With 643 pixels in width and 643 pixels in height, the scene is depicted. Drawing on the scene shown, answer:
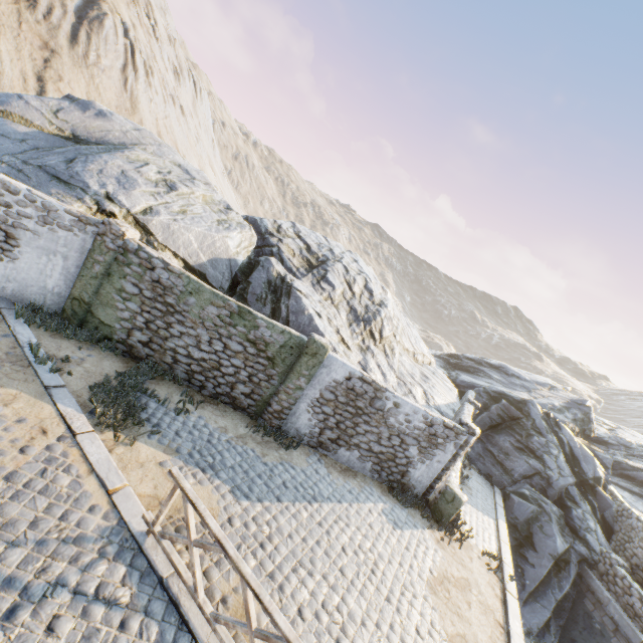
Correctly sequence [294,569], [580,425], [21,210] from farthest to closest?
[580,425] → [21,210] → [294,569]

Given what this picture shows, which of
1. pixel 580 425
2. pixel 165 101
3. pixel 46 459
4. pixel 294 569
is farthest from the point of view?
pixel 165 101

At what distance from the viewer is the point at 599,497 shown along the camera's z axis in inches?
635

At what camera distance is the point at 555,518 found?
1492cm

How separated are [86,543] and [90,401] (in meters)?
3.10

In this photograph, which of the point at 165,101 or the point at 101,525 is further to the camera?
the point at 165,101

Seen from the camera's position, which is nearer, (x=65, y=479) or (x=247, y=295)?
(x=65, y=479)

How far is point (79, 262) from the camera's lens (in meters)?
8.66

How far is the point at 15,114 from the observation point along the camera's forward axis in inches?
425

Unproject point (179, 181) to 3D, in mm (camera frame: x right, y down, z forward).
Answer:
(-5586, -5507, 12633)

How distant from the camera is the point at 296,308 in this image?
11.9 metres

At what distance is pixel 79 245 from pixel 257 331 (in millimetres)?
5155

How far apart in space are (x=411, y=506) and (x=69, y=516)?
8.99m

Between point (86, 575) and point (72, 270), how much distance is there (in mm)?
7340

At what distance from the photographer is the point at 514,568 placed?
14344 mm

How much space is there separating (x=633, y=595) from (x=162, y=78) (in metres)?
55.3

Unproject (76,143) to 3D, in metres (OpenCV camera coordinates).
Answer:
(-8.97, -6.54, 11.79)

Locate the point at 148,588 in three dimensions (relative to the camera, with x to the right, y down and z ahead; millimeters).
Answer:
(-2535, 3902, 4703)

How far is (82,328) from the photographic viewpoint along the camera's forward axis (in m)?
8.88

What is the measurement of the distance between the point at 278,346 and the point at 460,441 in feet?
22.3

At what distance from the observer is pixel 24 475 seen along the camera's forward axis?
16.7ft

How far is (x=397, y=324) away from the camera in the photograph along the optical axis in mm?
21594

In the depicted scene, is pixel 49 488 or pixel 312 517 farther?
pixel 312 517
